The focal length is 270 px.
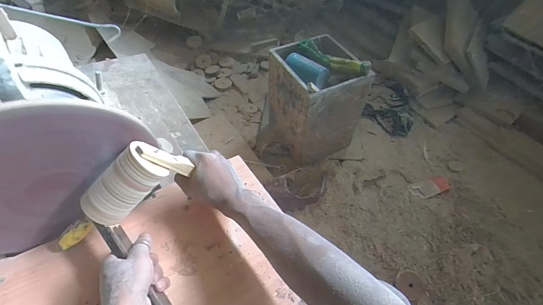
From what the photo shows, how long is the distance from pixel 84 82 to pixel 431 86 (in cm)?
123.3

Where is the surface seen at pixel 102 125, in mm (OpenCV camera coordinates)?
(-208, -34, 335)

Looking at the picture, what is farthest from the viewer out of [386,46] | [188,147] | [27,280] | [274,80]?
[386,46]

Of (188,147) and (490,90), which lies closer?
(188,147)

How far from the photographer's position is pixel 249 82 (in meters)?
1.19

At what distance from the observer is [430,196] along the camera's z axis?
877mm

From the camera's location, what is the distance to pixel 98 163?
358 millimetres

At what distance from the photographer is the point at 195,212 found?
1.538 feet

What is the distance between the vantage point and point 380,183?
0.88 m

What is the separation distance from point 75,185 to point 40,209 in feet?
0.20

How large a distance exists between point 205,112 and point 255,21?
851 millimetres

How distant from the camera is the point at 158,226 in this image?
442 millimetres

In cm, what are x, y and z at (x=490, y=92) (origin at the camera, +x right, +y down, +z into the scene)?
(94.3, -25.9, 117.0)

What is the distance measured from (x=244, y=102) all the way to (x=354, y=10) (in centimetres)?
104.6

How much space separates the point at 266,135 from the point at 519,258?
836 millimetres

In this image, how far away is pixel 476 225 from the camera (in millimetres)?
826

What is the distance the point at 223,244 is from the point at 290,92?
0.47 metres

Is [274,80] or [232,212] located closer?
[232,212]

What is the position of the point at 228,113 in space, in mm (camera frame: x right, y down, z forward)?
(-166, -152, 1060)

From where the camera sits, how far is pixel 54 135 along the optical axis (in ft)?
1.00

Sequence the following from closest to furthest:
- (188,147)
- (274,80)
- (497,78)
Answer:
1. (188,147)
2. (274,80)
3. (497,78)

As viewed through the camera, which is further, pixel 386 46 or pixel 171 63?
pixel 386 46

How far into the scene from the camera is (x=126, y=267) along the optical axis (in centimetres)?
32.7
